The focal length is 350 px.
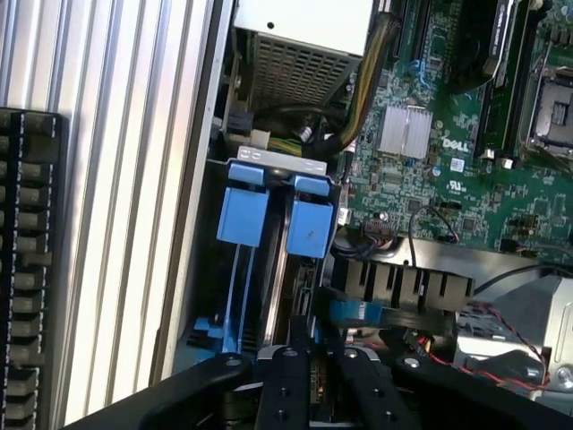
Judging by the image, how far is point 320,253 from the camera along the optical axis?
0.177m

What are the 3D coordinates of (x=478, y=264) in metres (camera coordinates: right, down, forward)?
(0.194, 0.046, 0.352)

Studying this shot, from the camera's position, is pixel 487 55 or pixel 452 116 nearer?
pixel 487 55

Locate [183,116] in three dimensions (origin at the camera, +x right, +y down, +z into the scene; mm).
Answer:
(-94, -94, 323)

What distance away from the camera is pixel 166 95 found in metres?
0.320

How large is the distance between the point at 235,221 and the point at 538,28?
0.362 m

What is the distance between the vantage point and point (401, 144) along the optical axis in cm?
31.4

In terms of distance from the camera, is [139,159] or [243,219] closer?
[243,219]

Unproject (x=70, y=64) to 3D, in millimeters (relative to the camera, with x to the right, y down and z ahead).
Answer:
(-190, -136, 307)

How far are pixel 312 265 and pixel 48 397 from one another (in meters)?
0.288

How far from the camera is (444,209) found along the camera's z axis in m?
0.332

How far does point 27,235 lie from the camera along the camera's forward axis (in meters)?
0.280

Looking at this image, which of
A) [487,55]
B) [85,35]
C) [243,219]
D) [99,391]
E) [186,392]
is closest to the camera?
[186,392]

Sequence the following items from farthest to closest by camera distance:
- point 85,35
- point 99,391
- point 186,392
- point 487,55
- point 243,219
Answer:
point 99,391
point 85,35
point 487,55
point 243,219
point 186,392

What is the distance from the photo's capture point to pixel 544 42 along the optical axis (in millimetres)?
335

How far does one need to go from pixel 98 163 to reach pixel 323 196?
0.235m

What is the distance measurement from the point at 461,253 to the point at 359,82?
0.210m

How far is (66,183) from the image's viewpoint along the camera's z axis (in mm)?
311

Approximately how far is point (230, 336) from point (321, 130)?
19.3 centimetres

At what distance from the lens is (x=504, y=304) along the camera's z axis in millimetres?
306

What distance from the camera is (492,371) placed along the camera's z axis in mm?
224

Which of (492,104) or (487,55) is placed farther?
(492,104)

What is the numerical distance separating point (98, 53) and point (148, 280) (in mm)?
209
